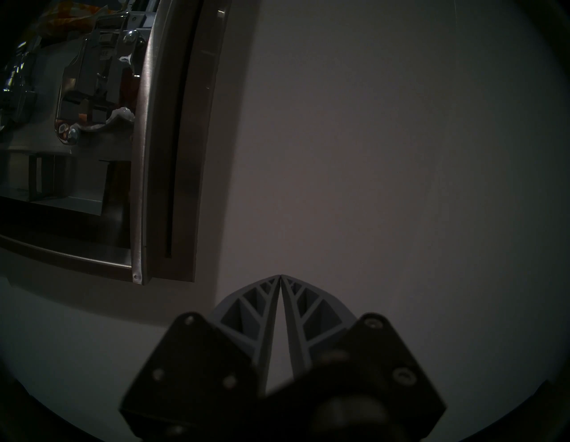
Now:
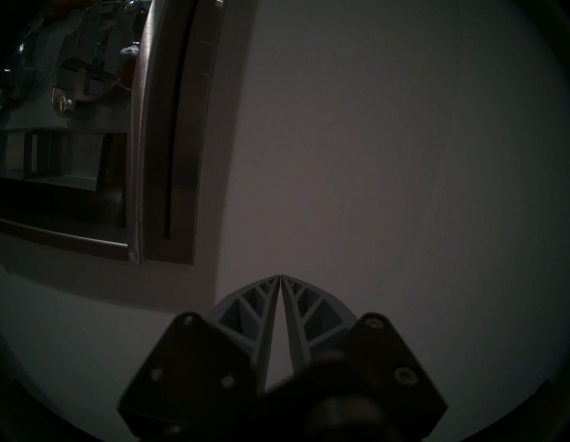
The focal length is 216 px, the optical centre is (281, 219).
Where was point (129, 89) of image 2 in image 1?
[132, 120]
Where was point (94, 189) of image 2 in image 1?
[99, 213]
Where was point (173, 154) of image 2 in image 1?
[174, 177]
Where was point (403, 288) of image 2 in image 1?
[397, 302]
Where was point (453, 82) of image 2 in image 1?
[446, 103]
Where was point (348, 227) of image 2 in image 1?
[342, 245]
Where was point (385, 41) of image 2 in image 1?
[379, 64]
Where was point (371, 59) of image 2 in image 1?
[364, 84]
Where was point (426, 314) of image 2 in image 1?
[419, 328]
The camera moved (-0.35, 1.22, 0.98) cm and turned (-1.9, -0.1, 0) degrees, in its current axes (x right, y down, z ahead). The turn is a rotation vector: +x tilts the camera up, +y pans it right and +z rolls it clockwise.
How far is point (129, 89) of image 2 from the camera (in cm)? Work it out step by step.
In image 1: (132, 120)
Lens distortion: too large to triangulate
Depth by eye: about 12.5 cm
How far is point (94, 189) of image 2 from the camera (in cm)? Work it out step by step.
In image 1: (99, 213)
Lens distortion: too large to triangulate
Depth by eye: about 14.1 cm
